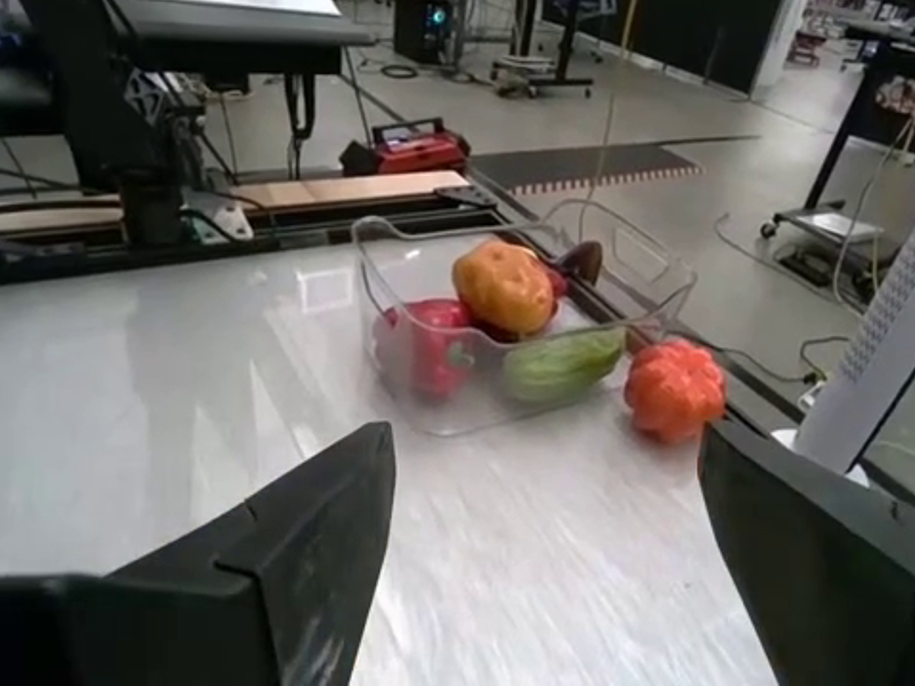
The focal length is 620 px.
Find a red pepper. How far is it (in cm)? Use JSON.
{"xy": [430, 350], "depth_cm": 42.9}
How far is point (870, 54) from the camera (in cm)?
287.0
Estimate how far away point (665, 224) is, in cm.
337.6
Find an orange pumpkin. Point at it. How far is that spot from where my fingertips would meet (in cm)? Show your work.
Where the fingertips would meet: pixel (549, 452), depth ≈ 10.9 cm
Orange pumpkin: pixel (677, 379), depth ≈ 47.3 cm
Forward = object depth - fingertip depth = 47.3 - 10.9 = 36.4 cm
Right of the fingertips ≈ 13.3 cm
Down from the fingertips ≈ 0.6 cm
Straight-line distance = √(forward² + right² + down²) = √(36.4² + 13.3² + 0.6²) = 38.8 cm
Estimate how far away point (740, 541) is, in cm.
9.2
